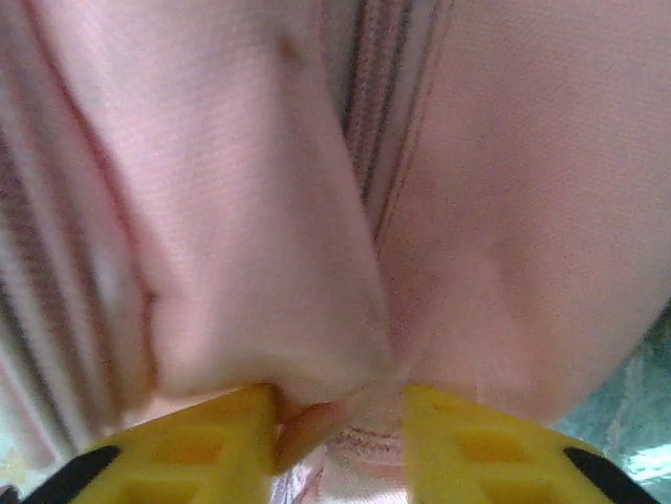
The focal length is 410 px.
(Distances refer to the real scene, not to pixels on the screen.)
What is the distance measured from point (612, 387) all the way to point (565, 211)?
0.059m

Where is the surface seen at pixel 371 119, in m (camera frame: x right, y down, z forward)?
(0.005, -0.020, 0.062)

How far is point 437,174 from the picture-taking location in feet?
0.221

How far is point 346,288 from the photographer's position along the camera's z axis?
0.225 feet

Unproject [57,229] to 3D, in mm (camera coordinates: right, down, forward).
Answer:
(-44, -3, 64)

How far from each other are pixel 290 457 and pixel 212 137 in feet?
0.209

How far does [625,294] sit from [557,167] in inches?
1.07

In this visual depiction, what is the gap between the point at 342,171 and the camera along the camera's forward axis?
61mm

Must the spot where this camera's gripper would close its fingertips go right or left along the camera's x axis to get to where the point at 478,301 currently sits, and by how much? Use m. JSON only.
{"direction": "right", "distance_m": 0.026}

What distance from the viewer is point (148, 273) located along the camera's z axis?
0.235ft

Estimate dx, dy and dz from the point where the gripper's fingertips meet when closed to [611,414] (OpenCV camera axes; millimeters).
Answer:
(66, 5, 6)

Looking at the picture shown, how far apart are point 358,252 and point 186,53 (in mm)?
37

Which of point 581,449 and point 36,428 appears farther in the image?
point 36,428

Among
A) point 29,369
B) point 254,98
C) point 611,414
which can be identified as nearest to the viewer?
point 254,98

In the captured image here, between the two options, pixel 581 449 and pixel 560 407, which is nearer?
pixel 581 449

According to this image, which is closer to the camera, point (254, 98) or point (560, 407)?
point (254, 98)

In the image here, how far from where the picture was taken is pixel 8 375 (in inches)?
2.87

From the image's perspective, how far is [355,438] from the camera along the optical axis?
0.303 ft

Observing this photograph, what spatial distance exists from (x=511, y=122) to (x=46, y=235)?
7.4 cm

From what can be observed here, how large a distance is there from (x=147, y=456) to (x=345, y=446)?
4.6 cm

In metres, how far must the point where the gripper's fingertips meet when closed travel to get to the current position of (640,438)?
0.072

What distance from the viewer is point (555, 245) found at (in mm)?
68

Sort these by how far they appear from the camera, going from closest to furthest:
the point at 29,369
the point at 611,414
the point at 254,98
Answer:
1. the point at 254,98
2. the point at 29,369
3. the point at 611,414

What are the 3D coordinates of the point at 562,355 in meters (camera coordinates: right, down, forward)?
(0.042, 0.020, 0.077)

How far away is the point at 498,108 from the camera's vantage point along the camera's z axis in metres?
0.061

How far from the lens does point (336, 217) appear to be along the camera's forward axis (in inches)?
2.47
